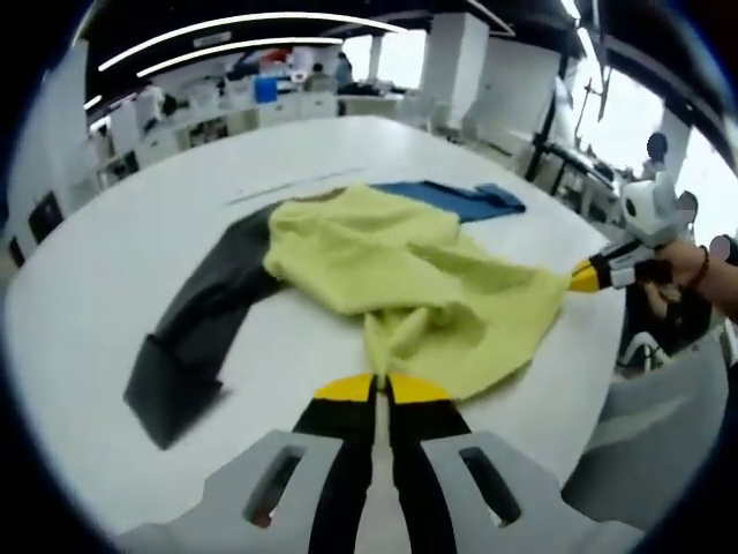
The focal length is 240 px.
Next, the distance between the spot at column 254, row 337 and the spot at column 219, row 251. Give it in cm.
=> 13.8
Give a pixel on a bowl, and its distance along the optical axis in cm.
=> not found
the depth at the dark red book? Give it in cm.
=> no dark red book in this image
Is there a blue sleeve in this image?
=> yes
